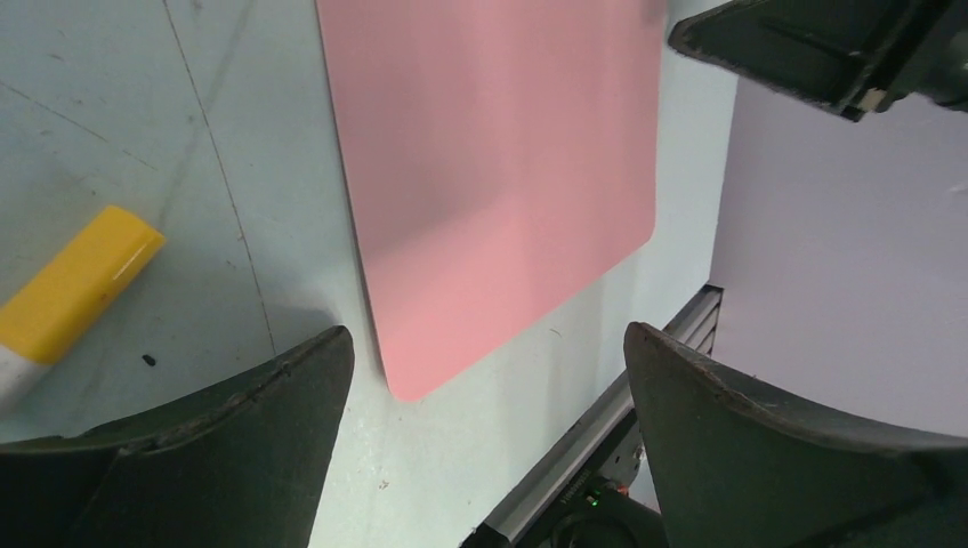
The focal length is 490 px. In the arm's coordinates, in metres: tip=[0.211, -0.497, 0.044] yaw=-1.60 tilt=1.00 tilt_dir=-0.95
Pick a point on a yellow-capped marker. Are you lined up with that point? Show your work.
Yellow-capped marker: at (48, 314)
Where the gripper would land if lowered straight down: (408, 307)
Offset right in the picture ≈ -0.091 m
Offset up in the picture ≈ 0.031 m
Picture right, in the arm's axes = (cos(yaw), sin(yaw)) = (cos(-1.60), sin(-1.60)) = (-0.029, -1.000)
Picture up, in the arm's axes = (-sin(yaw), cos(yaw)) = (1.000, -0.029)
Move = offset right · picture right + offset up · picture up = -0.091 · (-0.029, -1.000) + 0.031 · (1.000, -0.029) = (0.034, 0.090) m
Target = tip + move = (0.211, -0.497) + (0.034, 0.090) = (0.245, -0.407) m
Distance to move = √(0.034² + 0.090²) = 0.096 m
Lined up (within 0.02 m)? 0.096 ≥ 0.02, so no
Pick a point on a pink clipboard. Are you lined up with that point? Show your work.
Pink clipboard: at (495, 94)
Where the gripper would land if lowered straight down: (408, 307)
Offset right in the picture ≈ 0.047 m
Offset up in the picture ≈ 0.069 m
Picture right, in the arm's axes = (cos(yaw), sin(yaw)) = (cos(-1.60), sin(-1.60)) = (-0.029, -1.000)
Picture up, in the arm's axes = (-sin(yaw), cos(yaw)) = (1.000, -0.029)
Move = offset right · picture right + offset up · picture up = 0.047 · (-0.029, -1.000) + 0.069 · (1.000, -0.029) = (0.068, -0.049) m
Target = tip + move = (0.211, -0.497) + (0.068, -0.049) = (0.279, -0.546) m
Distance to move = √(0.068² + (-0.049)²) = 0.084 m
Lined up (within 0.02 m)? 0.084 ≥ 0.02, so no
